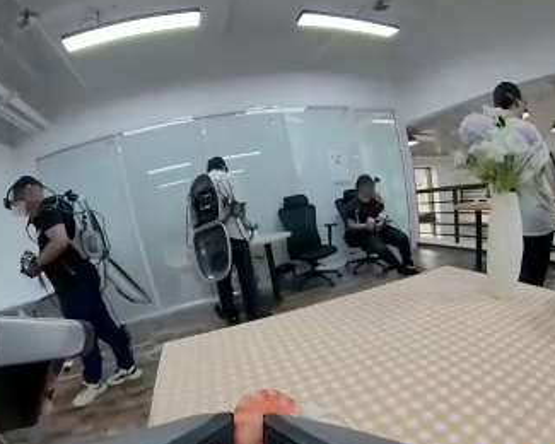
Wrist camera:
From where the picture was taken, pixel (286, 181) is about 3.48 m away.
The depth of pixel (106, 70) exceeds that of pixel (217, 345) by 2.34 m.
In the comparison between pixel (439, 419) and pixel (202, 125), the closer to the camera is pixel (439, 419).
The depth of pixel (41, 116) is 2.29 m.
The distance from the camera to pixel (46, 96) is 2.49 m.
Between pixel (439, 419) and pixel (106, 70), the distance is 4.07 m.
